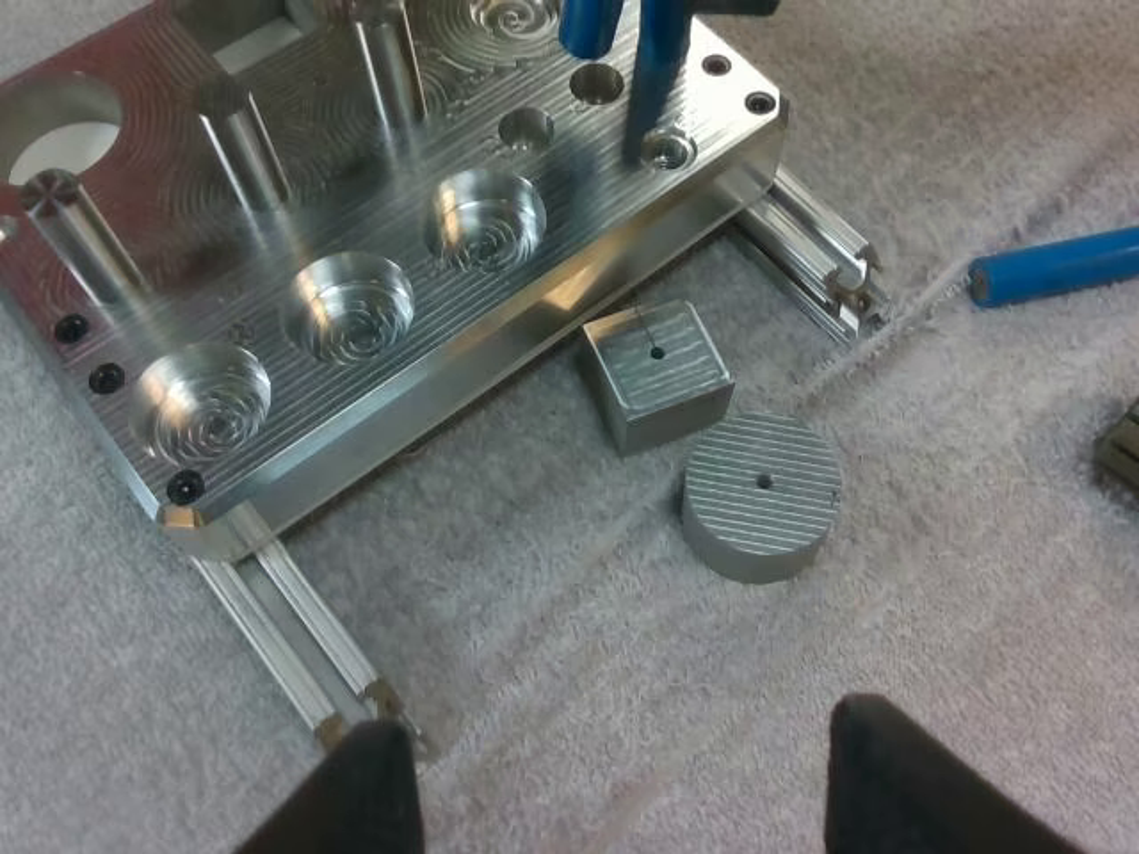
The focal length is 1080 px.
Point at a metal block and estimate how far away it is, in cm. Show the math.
Pixel: (654, 374)
Edge pixels: (630, 308), (684, 437)
Span in the image = √((684 - 630)² + (437 - 308)²) = 140 px
Real span ≈ 4.8 cm
Depth = focal length · real span / span in the image = 1080 · 4.8 / 140 = 37.0 cm
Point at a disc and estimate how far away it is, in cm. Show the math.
Pixel: (760, 495)
Edge pixels: (760, 413), (760, 582)
Span in the image = 582 - 413 = 169 px
Real span ≈ 5.5 cm
Depth = focal length · real span / span in the image = 1080 · 5.5 / 169 = 35.1 cm
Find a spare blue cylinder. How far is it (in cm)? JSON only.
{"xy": [1049, 267], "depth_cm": 39.4}
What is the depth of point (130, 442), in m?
0.32
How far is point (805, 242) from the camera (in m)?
0.39
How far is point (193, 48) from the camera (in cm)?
38.2
